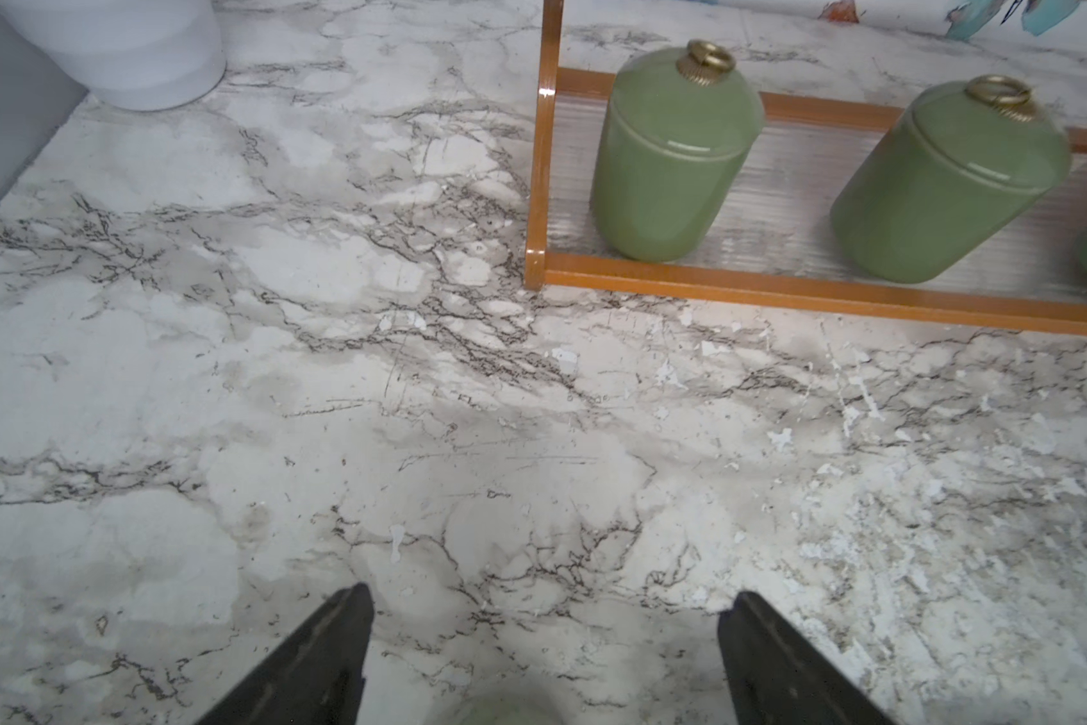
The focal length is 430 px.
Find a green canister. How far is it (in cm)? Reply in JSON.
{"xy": [973, 153], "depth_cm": 20.2}
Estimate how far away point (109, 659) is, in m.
0.170
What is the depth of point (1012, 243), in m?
0.307
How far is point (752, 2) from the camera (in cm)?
43.3
